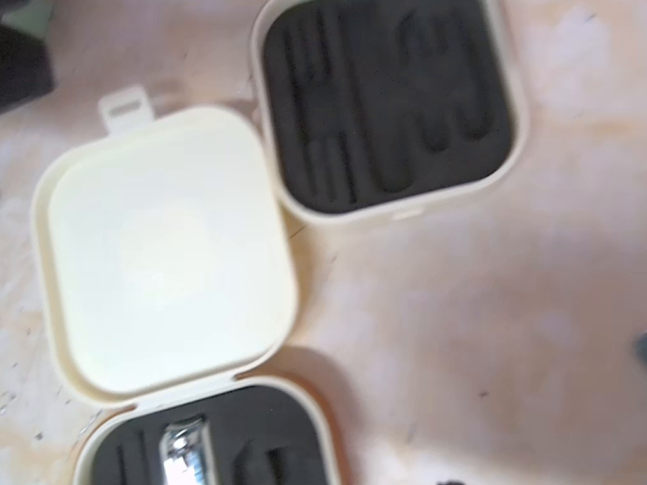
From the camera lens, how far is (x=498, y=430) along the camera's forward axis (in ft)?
0.545

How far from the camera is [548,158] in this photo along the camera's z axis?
19.0 cm

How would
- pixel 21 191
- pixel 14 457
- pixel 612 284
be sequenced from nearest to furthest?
pixel 612 284
pixel 14 457
pixel 21 191

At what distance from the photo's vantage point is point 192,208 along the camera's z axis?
19.2 cm

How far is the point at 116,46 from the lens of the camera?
24.5cm

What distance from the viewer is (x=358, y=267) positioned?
0.632 ft

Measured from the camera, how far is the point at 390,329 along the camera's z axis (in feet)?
0.602

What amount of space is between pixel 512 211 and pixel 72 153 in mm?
194

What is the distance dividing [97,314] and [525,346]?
18.4 centimetres

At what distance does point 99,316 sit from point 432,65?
180 mm

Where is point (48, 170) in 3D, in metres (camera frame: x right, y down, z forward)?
(-0.119, -0.028, 0.196)

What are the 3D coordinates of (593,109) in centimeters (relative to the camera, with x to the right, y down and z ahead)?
(12.2, -5.5, 19.2)

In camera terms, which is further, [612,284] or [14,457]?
[14,457]

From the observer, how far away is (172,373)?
0.180 metres

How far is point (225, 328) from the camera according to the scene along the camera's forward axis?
18.1 cm

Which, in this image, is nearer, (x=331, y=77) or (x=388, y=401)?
(x=388, y=401)

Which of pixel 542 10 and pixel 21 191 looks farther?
pixel 21 191

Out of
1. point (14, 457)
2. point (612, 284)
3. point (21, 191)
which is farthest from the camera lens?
point (21, 191)

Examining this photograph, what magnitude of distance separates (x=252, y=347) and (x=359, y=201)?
7.3 cm

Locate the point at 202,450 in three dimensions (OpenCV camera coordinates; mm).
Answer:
(-48, 78, 169)

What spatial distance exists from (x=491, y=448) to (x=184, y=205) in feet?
0.528

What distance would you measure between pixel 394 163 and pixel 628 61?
11.8 cm

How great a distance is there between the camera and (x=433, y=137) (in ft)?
0.618
